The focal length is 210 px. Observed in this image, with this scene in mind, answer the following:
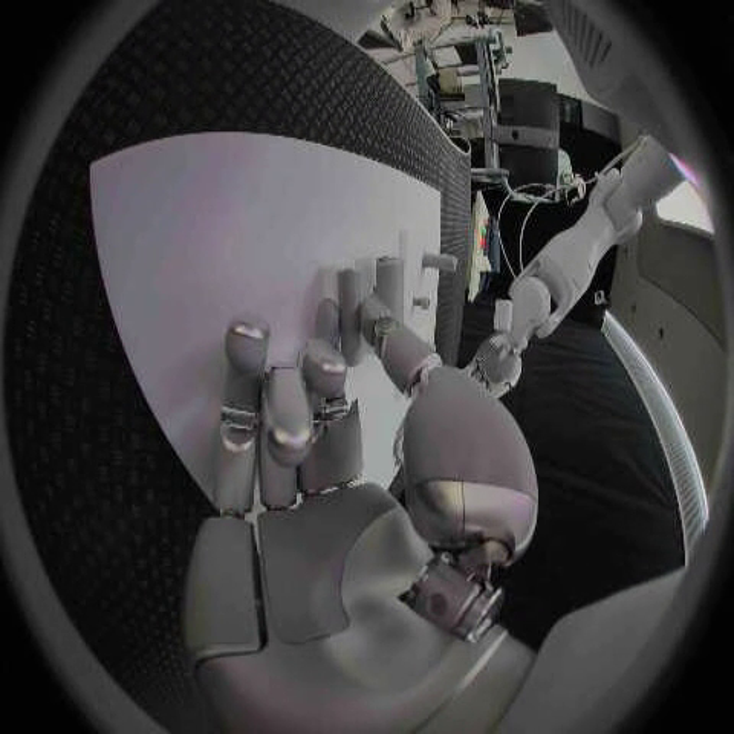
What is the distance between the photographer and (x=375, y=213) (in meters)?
0.157

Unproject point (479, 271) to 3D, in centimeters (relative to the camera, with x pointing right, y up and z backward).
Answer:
(82.7, 53.1, -124.5)

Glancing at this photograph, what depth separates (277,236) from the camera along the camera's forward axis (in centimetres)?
9.8

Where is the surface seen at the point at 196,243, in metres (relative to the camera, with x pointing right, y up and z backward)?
(-0.072, 0.043, -0.066)

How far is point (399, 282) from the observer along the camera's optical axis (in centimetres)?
15.2

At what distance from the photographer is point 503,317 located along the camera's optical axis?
366 millimetres

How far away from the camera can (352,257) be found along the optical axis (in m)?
0.148

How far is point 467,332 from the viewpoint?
1.736m

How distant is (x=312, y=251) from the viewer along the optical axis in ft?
0.388

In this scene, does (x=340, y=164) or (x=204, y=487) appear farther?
(x=340, y=164)

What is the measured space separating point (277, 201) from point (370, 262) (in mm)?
91

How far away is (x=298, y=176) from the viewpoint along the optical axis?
97 millimetres

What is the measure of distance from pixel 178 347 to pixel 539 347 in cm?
216.0

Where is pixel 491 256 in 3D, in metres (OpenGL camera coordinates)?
(0.994, 0.673, -1.301)

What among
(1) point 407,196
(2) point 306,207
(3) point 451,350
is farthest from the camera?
(3) point 451,350

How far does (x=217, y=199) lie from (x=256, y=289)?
4.2 cm

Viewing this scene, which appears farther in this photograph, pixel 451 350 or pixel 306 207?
pixel 451 350

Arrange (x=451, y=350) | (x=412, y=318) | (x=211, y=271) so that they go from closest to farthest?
(x=211, y=271) < (x=412, y=318) < (x=451, y=350)

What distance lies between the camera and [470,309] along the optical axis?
1736 mm

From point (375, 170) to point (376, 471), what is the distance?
0.947 ft

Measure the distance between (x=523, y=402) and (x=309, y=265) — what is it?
1478 mm

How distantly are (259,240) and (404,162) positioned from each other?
188 mm
